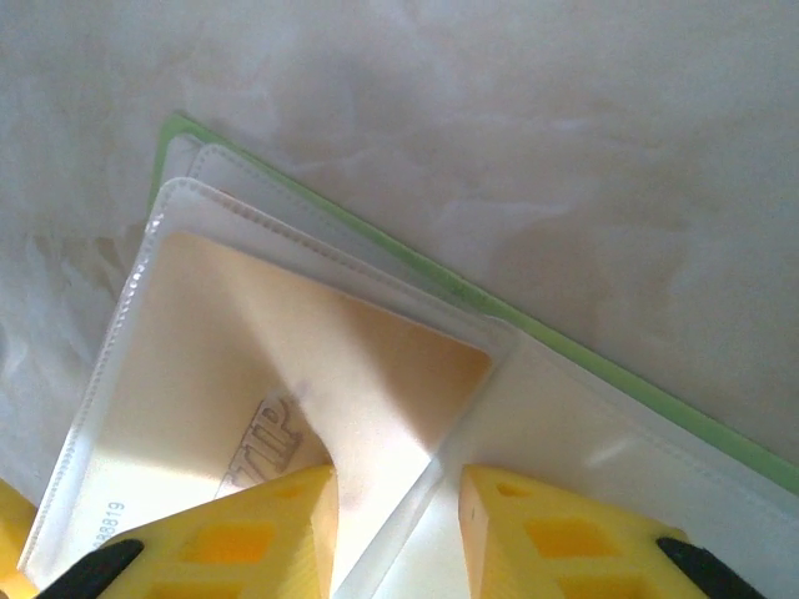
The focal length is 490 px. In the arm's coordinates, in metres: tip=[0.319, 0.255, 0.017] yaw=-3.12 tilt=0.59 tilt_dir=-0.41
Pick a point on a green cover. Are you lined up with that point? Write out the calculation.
Green cover: pixel (687, 417)
Spot straight below the gripper: (409, 483)
Gap right in the picture: about 0.044 m
Gap up in the picture: about 0.022 m
Picture right, in the arm's axes = (cos(yaw), sin(yaw)) = (cos(-3.12), sin(-3.12)) = (-1.000, -0.022)
Picture up, in the arm's axes = (-sin(yaw), cos(yaw)) = (0.022, -1.000)
Move = gap right * picture right + gap up * picture up = 0.044 * (-1.000, -0.022) + 0.022 * (0.022, -1.000) = (-0.044, -0.023) m
Goal = tip + move = (0.319, 0.255) + (-0.044, -0.023) = (0.275, 0.232) m
Distance to move = sqrt((-0.044)^2 + (-0.023)^2) = 0.050 m
Lined up (within 0.02 m)? 0.050 >= 0.02, so no
